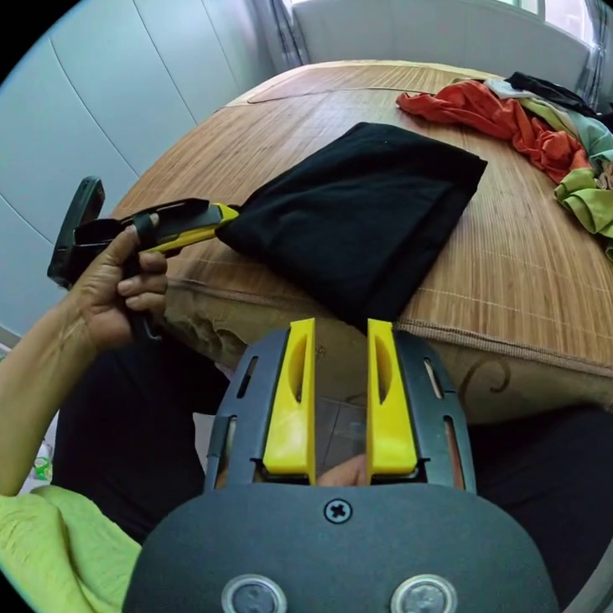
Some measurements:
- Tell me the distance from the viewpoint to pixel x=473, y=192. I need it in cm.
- around 33.5 centimeters
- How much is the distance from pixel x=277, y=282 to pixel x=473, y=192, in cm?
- around 39.3 centimeters
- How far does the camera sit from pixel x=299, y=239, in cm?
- around 37.9 centimeters
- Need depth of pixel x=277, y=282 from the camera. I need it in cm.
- around 38.7 centimeters
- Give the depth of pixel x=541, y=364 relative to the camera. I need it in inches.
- around 8.3 inches
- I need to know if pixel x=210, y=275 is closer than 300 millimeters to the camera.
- nope
